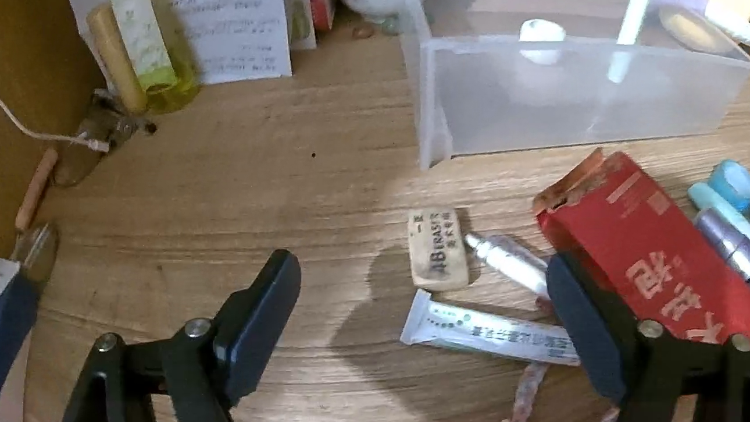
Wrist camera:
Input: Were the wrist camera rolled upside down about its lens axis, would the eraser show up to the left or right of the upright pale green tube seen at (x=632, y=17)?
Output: Right
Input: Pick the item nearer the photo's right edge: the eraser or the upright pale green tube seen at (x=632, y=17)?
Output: The upright pale green tube
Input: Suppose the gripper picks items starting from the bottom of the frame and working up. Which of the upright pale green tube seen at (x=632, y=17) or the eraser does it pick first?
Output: The eraser
